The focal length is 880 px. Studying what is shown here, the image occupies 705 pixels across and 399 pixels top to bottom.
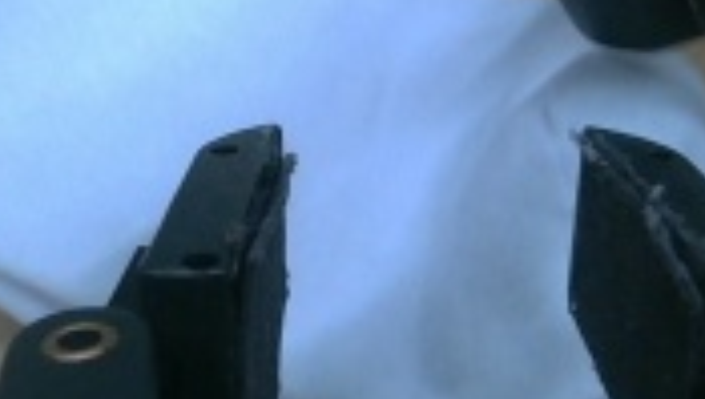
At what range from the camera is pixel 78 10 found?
0.132 meters

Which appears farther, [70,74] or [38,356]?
[70,74]

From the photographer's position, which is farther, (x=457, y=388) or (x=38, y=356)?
(x=457, y=388)

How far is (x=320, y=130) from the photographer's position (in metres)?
0.142

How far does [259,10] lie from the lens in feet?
0.467

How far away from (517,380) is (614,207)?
0.030 metres

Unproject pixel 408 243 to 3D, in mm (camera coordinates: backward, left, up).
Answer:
(-129, -8, -6)

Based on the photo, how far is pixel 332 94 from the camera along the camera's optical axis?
145 mm

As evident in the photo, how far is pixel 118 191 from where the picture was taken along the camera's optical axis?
12.5cm

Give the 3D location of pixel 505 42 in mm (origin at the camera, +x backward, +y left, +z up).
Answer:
(-151, -27, 28)

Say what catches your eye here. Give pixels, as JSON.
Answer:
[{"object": "sock", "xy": [312, 167]}]

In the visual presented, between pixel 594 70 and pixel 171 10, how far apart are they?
6.6 centimetres

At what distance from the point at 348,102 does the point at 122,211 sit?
0.141 feet

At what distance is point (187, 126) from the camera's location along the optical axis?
0.130 metres

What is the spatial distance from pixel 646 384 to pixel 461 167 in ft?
0.192

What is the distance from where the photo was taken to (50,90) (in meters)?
0.129

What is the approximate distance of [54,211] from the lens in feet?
0.398
